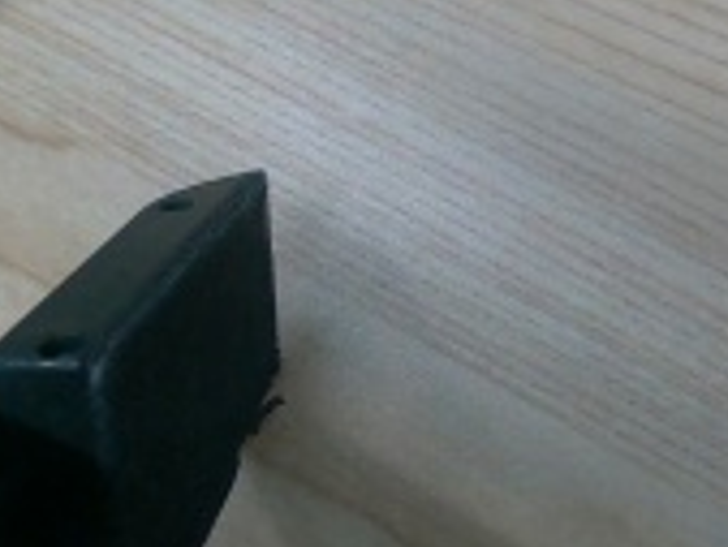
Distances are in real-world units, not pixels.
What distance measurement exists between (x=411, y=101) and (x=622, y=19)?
1.21 inches

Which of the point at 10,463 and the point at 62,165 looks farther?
the point at 62,165

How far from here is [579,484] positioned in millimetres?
99

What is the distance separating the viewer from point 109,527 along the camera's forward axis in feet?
0.225

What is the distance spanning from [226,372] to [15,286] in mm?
45

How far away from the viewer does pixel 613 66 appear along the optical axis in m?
0.118

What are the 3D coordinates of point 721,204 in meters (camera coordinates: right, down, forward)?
(0.043, -0.008, 0.108)

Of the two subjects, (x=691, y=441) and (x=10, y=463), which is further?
(x=691, y=441)

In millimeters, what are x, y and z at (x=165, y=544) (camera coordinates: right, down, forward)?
(-14, 20, 75)

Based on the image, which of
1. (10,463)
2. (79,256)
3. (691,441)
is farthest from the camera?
(79,256)

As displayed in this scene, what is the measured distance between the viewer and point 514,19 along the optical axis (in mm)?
123

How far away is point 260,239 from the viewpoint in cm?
9.2

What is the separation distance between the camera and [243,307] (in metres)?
0.088

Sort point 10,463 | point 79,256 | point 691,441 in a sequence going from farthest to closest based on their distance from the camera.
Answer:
point 79,256 > point 691,441 > point 10,463

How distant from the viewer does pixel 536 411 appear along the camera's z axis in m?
0.103

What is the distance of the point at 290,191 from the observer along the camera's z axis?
11.8 centimetres

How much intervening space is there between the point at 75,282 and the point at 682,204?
6.9cm

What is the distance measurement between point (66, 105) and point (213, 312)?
59mm

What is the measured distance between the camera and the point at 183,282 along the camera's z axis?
0.077m

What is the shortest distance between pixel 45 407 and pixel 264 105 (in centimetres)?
6.6

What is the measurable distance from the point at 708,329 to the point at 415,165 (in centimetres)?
4.1

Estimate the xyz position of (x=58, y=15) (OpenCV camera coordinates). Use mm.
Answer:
(-42, -36, 135)
